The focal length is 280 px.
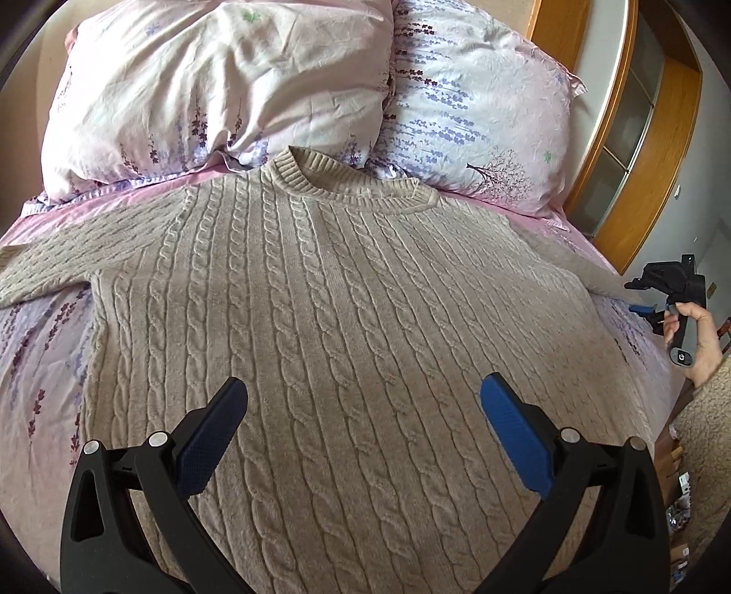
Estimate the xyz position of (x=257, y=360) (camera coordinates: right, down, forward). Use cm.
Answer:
(-5.6, 3.3, 14.0)

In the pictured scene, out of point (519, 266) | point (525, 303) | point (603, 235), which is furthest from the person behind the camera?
point (603, 235)

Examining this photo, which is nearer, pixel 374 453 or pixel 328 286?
pixel 374 453

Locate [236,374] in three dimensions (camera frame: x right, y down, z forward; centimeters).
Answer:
(-6.4, 3.9, 12.9)

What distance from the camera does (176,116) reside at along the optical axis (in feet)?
0.70

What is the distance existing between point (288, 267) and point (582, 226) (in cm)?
175.2

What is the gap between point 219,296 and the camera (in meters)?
0.16

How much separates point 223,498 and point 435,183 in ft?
1.42

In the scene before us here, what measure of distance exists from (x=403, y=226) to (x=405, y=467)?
0.23 meters

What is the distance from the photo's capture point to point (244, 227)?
0.22 meters

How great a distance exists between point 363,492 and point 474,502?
5.8 cm

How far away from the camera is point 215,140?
0.839 feet

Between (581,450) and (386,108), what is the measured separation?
42.0 cm

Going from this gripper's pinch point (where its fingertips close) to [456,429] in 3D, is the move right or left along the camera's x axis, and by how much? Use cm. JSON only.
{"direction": "right", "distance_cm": 5.1}

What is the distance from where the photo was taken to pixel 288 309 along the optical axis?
0.17 metres

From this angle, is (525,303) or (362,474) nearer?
(362,474)

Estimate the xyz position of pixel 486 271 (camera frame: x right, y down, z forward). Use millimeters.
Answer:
(121, -26, 261)

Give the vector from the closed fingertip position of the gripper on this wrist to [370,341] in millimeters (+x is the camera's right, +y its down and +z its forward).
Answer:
(4, -9, 39)

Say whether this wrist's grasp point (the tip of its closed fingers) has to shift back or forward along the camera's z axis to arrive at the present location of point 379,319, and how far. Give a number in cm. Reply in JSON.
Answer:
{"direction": "forward", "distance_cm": 5.3}

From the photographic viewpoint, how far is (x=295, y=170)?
0.953 ft

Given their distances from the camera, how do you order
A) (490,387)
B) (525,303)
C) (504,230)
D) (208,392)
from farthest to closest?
(504,230)
(525,303)
(208,392)
(490,387)

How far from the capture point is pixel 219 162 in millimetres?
299

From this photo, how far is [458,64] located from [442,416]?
17.54 inches

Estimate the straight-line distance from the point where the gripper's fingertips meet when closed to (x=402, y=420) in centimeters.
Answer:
3.5

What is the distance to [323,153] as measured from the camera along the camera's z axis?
0.998 ft

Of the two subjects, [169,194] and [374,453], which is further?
[169,194]

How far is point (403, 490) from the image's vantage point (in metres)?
0.11
